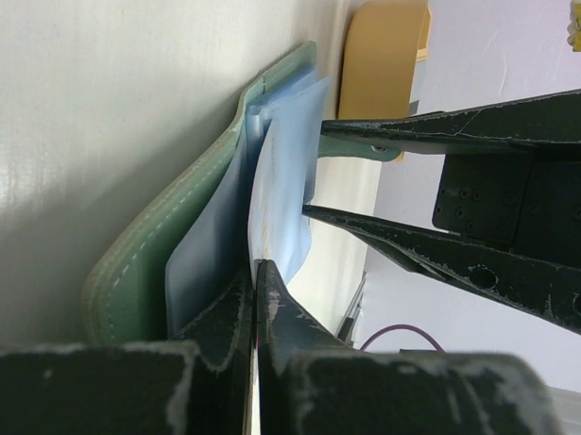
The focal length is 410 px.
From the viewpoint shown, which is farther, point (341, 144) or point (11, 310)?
point (341, 144)

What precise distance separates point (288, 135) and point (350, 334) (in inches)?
17.67

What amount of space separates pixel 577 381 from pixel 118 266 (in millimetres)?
839

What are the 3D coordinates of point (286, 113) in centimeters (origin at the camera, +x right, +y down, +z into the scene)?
(-0.2, -3.9, 15.3)

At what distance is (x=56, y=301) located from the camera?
0.233 feet

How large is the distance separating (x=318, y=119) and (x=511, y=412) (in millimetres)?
175

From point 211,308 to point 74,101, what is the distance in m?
0.055

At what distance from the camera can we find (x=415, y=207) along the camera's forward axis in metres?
0.743

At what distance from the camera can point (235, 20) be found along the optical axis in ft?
0.383

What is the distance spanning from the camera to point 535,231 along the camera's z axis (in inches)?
6.78

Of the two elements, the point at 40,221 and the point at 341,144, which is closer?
the point at 40,221

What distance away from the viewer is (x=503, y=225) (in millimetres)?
186

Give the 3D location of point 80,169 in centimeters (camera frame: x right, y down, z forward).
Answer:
(-3.8, -0.9, 7.1)

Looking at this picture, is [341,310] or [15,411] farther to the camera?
[341,310]

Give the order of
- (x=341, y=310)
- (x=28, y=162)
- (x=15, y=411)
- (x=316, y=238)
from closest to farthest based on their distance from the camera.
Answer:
(x=15, y=411) < (x=28, y=162) < (x=316, y=238) < (x=341, y=310)

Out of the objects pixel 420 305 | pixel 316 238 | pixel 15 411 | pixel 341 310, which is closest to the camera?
pixel 15 411

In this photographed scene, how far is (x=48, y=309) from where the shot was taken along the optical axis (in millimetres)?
70

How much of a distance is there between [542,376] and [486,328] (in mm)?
114

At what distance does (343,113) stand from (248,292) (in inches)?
7.05

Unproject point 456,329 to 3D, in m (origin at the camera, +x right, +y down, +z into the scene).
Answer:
(0.295, 0.201, 0.748)

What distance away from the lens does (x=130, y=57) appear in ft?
0.257

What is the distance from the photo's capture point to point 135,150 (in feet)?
0.278

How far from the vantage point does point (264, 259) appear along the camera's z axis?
0.480ft
